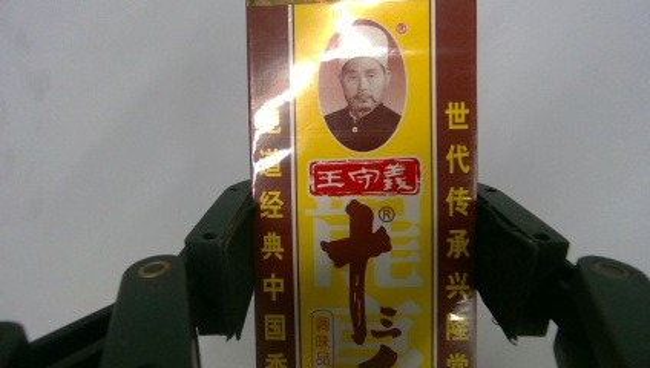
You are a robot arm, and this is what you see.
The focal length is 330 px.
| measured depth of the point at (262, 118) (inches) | 3 |
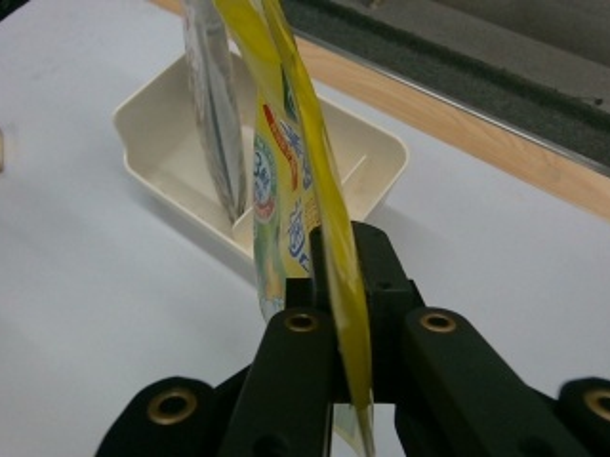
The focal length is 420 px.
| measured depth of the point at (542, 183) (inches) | 18 |
